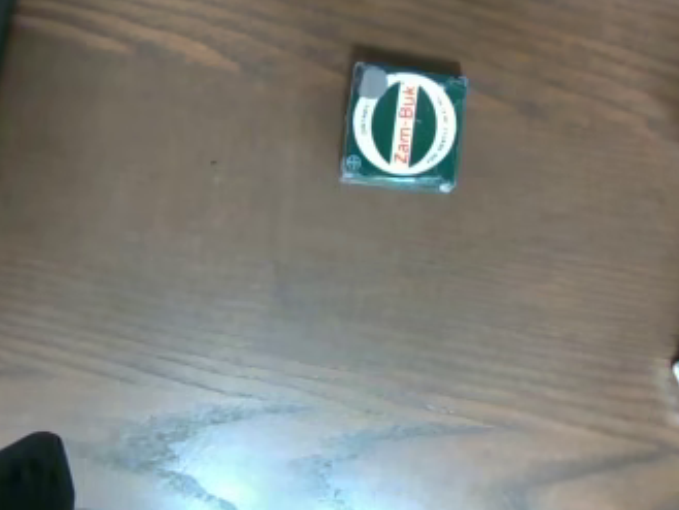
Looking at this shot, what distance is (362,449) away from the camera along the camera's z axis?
375 millimetres

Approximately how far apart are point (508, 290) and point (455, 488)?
11.5 centimetres

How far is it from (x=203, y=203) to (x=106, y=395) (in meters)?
0.12

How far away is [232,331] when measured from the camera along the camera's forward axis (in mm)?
377

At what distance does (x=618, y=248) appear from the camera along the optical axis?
15.05 inches

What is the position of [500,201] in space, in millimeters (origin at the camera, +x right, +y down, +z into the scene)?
(94, -31, 382)

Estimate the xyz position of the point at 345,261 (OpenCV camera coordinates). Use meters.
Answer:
(0.004, 0.003, 0.379)

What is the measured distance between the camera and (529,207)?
1.254 ft

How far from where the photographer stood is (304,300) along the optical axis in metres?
0.38

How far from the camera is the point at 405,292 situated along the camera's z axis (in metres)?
0.38

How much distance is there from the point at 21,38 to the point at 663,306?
396 mm

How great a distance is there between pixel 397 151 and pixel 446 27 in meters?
0.09

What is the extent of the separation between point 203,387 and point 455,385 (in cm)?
14.0

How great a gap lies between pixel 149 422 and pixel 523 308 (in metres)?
0.22

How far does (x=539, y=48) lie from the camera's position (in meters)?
0.39

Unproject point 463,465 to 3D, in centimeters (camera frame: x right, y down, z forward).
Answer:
(7.0, 11.8, 37.6)

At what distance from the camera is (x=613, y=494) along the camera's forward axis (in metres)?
0.38

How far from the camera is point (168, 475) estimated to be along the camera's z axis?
37.3 centimetres
